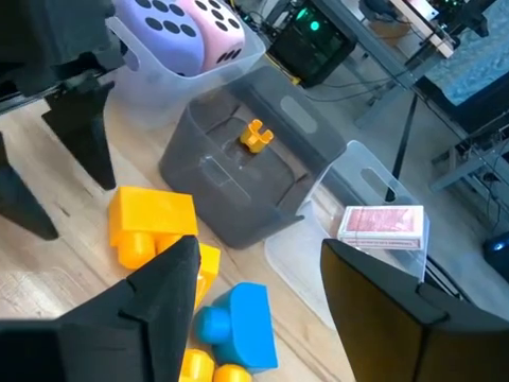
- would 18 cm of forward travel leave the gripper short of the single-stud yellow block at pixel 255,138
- Yes.
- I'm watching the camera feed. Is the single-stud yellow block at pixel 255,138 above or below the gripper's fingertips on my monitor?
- Above.
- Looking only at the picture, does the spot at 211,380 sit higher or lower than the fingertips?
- Lower.
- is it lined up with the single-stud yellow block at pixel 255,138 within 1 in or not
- No.
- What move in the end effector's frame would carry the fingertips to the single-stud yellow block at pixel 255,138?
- Right 2.1 cm; down 3.1 cm; forward 32.3 cm.
